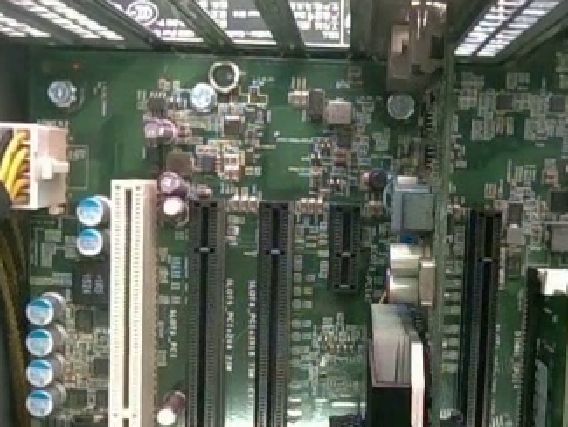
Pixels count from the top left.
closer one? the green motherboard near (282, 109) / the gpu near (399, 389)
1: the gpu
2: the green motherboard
1
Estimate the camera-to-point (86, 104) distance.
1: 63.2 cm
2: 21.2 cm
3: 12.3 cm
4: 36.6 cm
2
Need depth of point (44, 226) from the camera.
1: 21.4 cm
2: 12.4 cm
1
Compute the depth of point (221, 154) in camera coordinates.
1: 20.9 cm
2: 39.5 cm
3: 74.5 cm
1
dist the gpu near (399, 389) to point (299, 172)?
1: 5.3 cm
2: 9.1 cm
2
